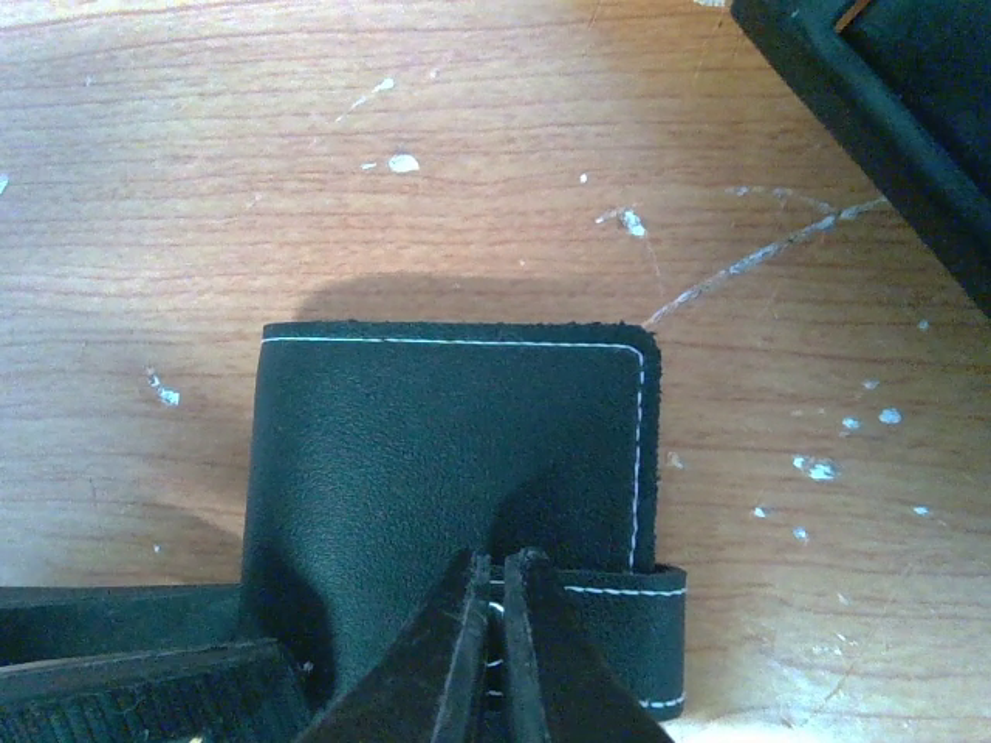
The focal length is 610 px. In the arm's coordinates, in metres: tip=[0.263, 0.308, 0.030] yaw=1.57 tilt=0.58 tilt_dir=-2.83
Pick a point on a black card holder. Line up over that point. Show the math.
Black card holder: at (442, 449)
Spot straight below the gripper: (527, 544)
Gap right in the image: about -0.011 m
Gap up in the image: about 0.019 m
Image right, in the arm's axes = (cos(yaw), sin(yaw)) = (cos(1.57), sin(1.57)) = (0.001, 1.000)
Image up, in the arm's axes = (-sin(yaw), cos(yaw)) = (-1.000, 0.001)
Move = gap right * image right + gap up * image up = -0.011 * (0.001, 1.000) + 0.019 * (-1.000, 0.001) = (-0.019, -0.011) m
New position = tip + move = (0.263, 0.308) + (-0.019, -0.011) = (0.244, 0.297) m
Length of the move = sqrt((-0.019)^2 + (-0.011)^2) = 0.022 m
Already lined up (within 0.02 m)? 0.022 >= 0.02, so no
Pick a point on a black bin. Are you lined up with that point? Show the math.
Black bin: at (900, 109)
Spot straight below the gripper: (527, 544)
Gap right in the image: about 0.055 m
Gap up in the image: about 0.063 m
Image right, in the arm's axes = (cos(yaw), sin(yaw)) = (cos(1.57), sin(1.57)) = (0.001, 1.000)
Image up, in the arm's axes = (-sin(yaw), cos(yaw)) = (-1.000, 0.001)
Move = gap right * image right + gap up * image up = 0.055 * (0.001, 1.000) + 0.063 * (-1.000, 0.001) = (-0.063, 0.055) m
New position = tip + move = (0.263, 0.308) + (-0.063, 0.055) = (0.200, 0.363) m
Length of the move = sqrt((-0.063)^2 + 0.055^2) = 0.084 m
Lined up (within 0.02 m)? 0.084 >= 0.02, so no
